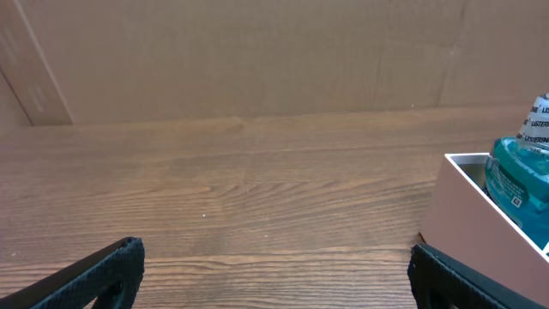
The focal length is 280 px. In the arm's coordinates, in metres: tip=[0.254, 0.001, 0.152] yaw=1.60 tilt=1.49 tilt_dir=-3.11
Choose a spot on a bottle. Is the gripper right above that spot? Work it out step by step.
Bottle: pixel (517, 162)
Going straight down, the gripper lands: below the image
Gap right in the image ~ 0.173 m
Gap up in the image ~ 0.102 m
Image right, in the arm's axes = (cos(yaw), sin(yaw)) = (cos(1.60), sin(1.60)) = (-0.029, 1.000)
Image up, in the arm's axes = (-sin(yaw), cos(yaw)) = (-1.000, -0.029)
Move = gap right * image right + gap up * image up = 0.173 * (-0.029, 1.000) + 0.102 * (-1.000, -0.029) = (-0.107, 0.170) m
Goal = tip + move = (0.254, 0.001) + (-0.107, 0.170) = (0.147, 0.171) m
Length of the move = sqrt((-0.107)**2 + 0.170**2) = 0.201 m
Lined up (within 0.02 m)? 0.201 >= 0.02, so no
